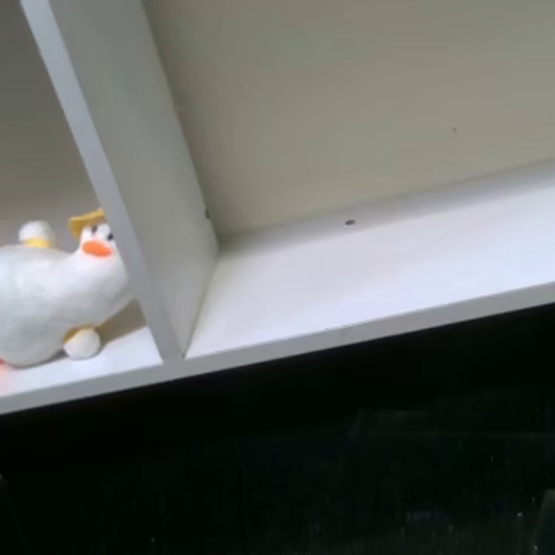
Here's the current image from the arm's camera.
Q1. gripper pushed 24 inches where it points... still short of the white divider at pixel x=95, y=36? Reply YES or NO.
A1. NO.

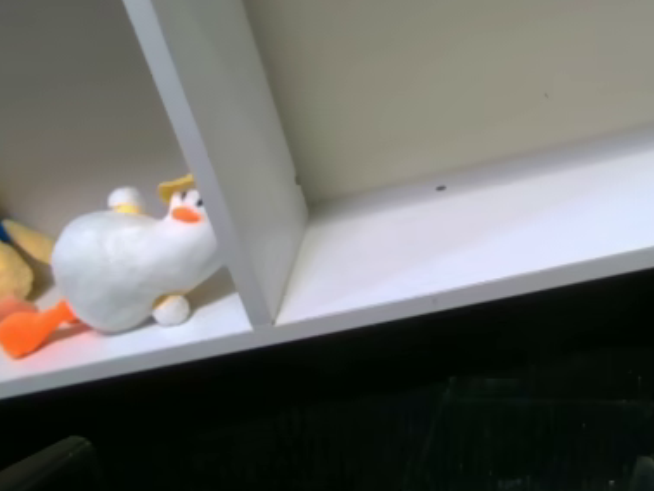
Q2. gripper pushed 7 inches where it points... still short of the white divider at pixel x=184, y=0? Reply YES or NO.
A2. YES.

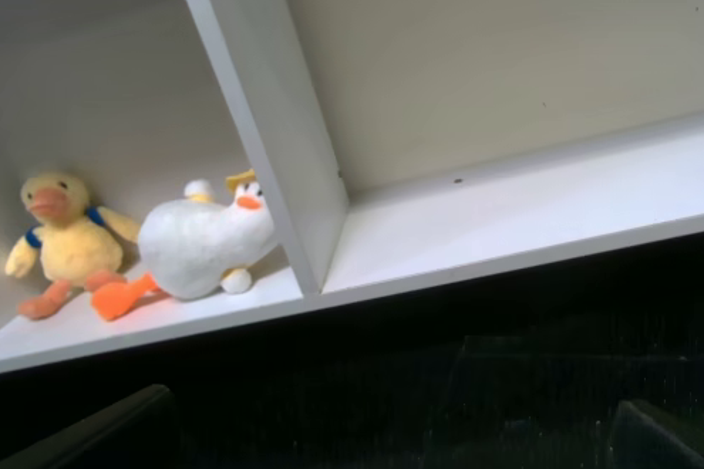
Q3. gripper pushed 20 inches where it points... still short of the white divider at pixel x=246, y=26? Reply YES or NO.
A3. NO.

